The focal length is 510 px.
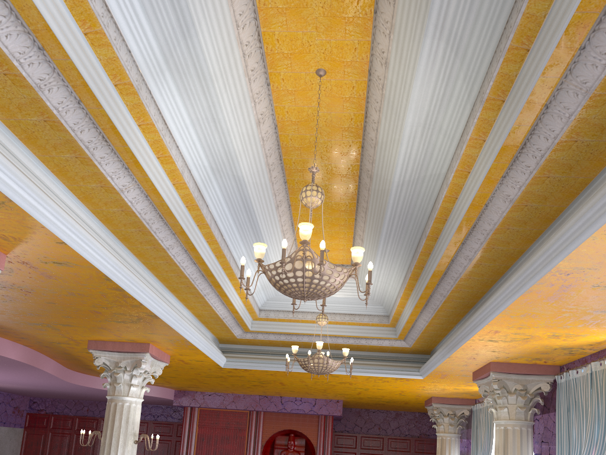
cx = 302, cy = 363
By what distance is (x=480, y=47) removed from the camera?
334 cm

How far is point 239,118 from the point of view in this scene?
15.1ft

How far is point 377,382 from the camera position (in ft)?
35.6

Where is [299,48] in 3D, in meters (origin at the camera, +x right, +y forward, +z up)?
(-0.03, 4.21, 2.62)

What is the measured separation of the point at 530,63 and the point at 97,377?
1234 cm

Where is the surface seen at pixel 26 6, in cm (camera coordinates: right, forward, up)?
(-148, 272, 192)

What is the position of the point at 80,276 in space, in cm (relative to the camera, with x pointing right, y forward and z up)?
(-224, 510, 88)

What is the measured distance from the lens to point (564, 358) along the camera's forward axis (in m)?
7.31

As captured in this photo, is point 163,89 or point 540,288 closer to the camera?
point 163,89

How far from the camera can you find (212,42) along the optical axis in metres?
3.70

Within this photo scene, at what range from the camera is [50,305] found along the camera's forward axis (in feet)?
20.7

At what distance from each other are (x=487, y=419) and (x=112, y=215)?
8951 millimetres

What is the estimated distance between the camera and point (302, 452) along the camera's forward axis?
50.0 ft

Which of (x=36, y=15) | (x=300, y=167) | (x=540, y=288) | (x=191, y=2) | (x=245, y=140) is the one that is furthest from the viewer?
(x=300, y=167)

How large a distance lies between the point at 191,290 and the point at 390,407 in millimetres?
9962

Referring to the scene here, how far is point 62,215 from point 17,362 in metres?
6.40

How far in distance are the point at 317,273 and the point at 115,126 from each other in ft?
6.02

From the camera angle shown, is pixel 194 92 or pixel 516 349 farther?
pixel 516 349

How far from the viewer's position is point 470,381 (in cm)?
995

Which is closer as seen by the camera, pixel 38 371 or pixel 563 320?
pixel 563 320

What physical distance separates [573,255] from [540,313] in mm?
1560

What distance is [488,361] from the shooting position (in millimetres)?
7872

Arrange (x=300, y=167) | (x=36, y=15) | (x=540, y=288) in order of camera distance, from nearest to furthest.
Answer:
(x=36, y=15) < (x=540, y=288) < (x=300, y=167)
